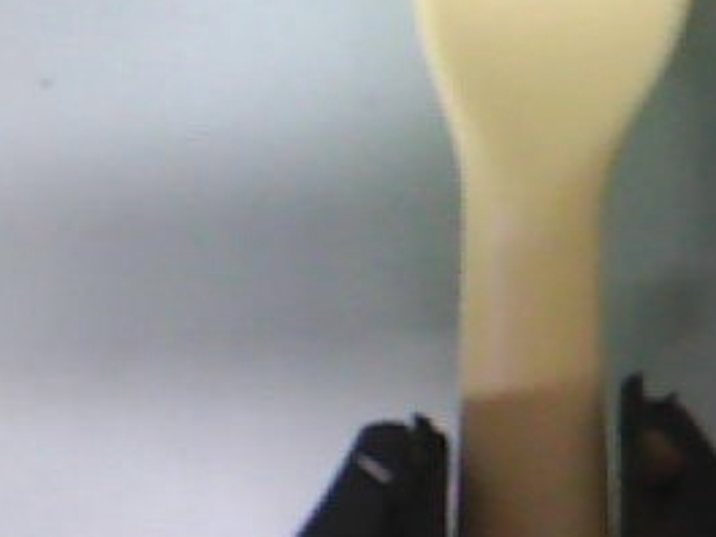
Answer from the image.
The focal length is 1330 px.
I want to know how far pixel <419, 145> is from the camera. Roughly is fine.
It's roughly 5 inches from the lens.
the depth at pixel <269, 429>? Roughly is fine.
It's roughly 6 inches from the lens.
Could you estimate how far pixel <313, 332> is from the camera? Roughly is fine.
6 inches from the camera.
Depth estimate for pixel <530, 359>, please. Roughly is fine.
Maybe 4 inches.
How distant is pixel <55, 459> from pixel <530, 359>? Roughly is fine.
Straight line: 3 inches.
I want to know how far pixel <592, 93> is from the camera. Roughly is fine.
It's about 4 inches away.
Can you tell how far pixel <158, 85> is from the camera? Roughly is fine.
About 6 inches.
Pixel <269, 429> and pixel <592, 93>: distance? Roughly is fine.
Around 2 inches.
